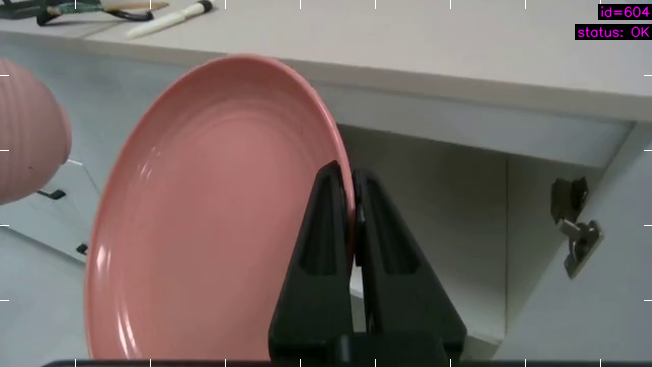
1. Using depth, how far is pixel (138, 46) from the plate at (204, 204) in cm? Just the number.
30.0
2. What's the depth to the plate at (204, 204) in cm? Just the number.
17.1
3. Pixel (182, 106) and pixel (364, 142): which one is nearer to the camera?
pixel (182, 106)
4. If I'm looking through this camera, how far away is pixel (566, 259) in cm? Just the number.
30.9
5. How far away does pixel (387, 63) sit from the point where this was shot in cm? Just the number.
27.3
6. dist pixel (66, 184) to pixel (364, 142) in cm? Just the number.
69.8
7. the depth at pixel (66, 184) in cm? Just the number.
75.9
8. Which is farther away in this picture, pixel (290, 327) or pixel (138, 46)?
pixel (138, 46)
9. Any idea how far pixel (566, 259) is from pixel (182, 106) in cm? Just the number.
34.9
